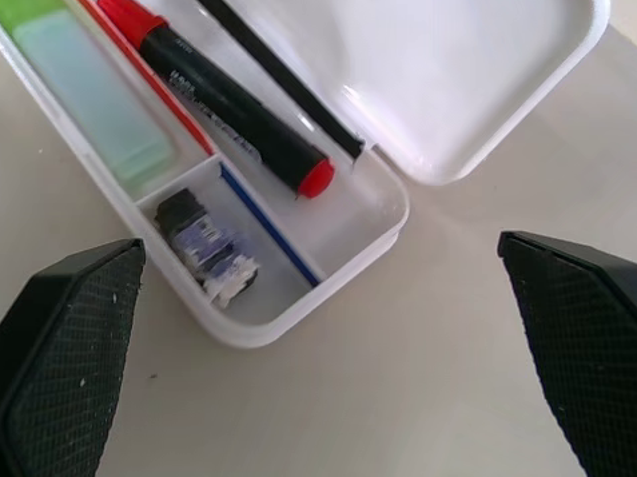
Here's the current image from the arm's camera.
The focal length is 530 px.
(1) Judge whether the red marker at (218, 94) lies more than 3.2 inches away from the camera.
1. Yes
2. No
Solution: 1
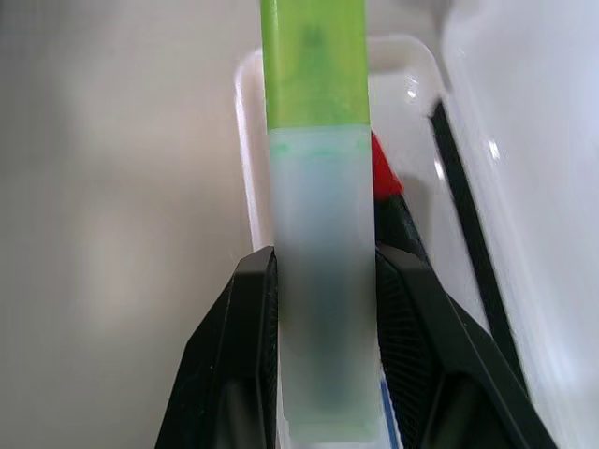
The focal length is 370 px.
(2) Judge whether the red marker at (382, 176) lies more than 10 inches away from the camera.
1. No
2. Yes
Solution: 1
